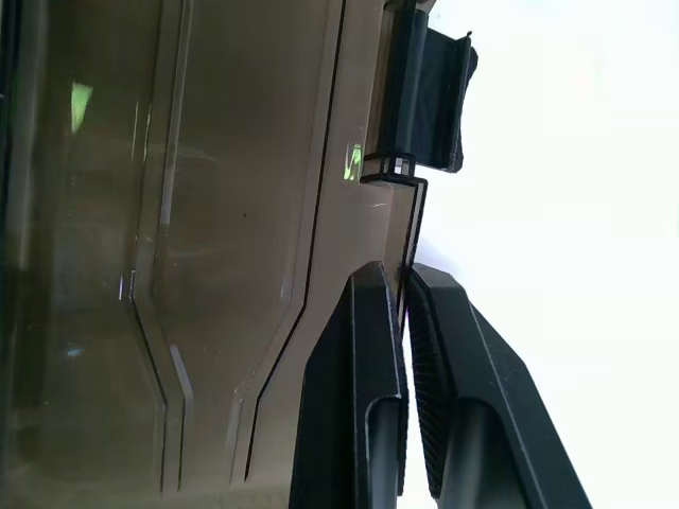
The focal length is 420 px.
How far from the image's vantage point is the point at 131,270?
0.103 meters

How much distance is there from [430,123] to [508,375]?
0.191 ft

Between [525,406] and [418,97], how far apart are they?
6.8 cm

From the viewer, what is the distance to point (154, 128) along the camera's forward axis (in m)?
0.099

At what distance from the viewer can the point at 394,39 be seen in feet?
0.309

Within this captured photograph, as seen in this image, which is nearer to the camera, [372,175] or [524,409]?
[524,409]

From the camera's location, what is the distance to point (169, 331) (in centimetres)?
10.9

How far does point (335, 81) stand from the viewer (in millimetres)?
112

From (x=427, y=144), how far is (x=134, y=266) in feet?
0.251

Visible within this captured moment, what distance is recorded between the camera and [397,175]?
0.095 metres

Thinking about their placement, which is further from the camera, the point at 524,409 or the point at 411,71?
the point at 411,71

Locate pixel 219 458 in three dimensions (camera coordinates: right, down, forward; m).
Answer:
(-0.033, 0.059, 0.120)

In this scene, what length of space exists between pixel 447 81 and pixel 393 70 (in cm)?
1.3

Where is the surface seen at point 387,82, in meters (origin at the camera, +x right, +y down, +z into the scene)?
(0.012, -0.039, 0.094)

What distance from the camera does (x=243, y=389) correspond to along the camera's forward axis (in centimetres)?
11.7

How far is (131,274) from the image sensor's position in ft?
0.339

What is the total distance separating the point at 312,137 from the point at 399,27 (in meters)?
0.034

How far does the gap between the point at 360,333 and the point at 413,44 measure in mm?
66

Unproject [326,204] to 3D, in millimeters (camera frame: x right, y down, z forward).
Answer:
(-2, -14, 114)

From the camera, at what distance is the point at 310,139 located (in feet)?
0.368
